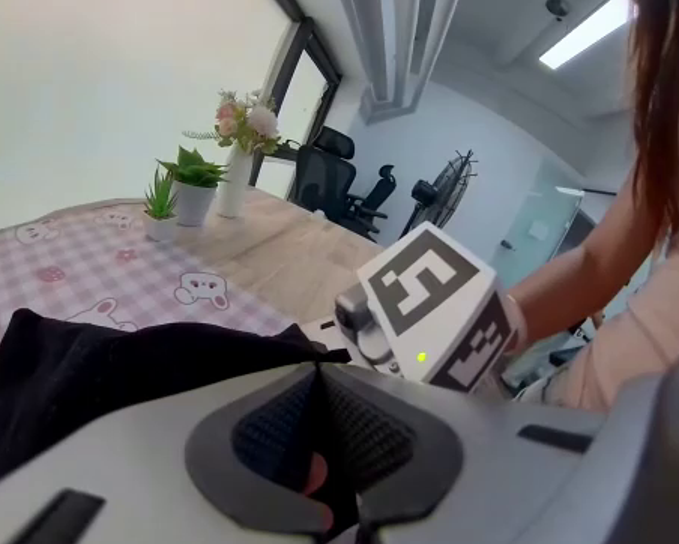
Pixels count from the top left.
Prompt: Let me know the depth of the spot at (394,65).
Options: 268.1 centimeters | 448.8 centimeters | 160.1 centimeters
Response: 160.1 centimeters

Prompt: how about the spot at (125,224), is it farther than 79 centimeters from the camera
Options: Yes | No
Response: No

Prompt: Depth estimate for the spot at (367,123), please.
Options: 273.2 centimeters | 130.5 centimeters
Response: 273.2 centimeters

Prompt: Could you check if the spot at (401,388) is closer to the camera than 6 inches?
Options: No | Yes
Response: Yes

